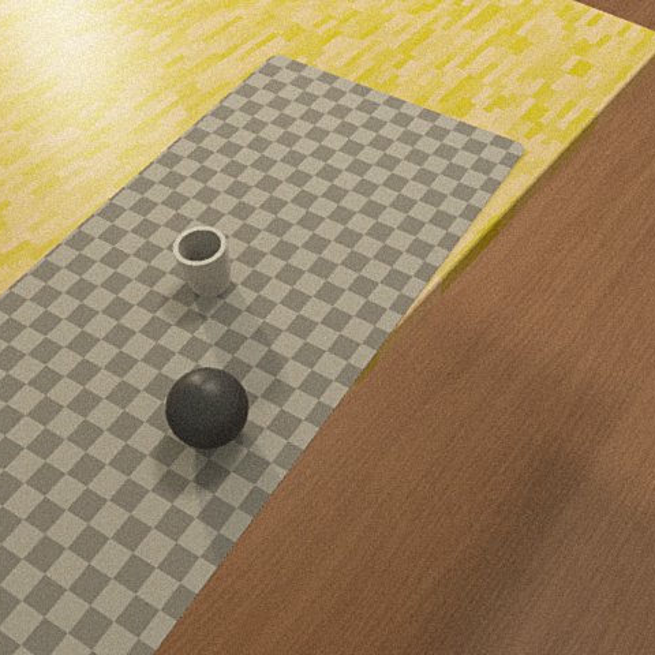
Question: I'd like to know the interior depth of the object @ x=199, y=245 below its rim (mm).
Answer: 51

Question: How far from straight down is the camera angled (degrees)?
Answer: 37

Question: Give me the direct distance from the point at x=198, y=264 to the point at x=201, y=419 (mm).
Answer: 166

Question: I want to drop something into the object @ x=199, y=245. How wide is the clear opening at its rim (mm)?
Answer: 40

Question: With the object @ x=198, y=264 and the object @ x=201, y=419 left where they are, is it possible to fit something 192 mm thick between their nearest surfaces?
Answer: No.

